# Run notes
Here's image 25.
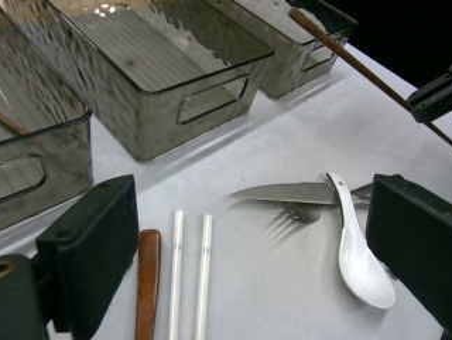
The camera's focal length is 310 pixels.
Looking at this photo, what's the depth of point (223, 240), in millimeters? about 243 millimetres
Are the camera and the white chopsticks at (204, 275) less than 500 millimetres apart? yes
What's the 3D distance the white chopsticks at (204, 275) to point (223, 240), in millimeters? about 34 millimetres
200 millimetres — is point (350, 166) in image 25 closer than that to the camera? no
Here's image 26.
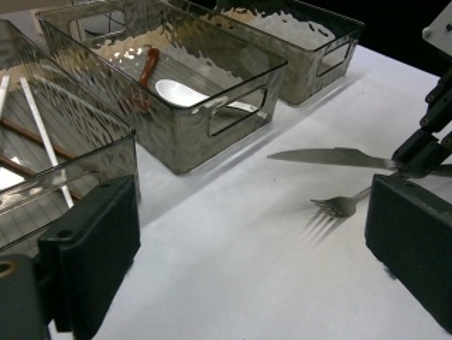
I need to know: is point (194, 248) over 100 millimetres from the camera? yes
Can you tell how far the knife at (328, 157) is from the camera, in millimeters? about 275 millimetres
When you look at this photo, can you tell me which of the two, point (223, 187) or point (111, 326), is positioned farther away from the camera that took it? point (223, 187)
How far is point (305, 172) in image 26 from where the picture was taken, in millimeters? about 318 millimetres
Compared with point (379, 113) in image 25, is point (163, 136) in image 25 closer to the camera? yes
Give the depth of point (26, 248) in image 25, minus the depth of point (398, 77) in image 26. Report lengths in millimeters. -297 millimetres
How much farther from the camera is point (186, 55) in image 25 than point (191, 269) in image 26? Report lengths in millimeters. 157 millimetres
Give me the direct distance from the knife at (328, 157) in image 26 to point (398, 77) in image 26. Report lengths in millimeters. about 325 millimetres
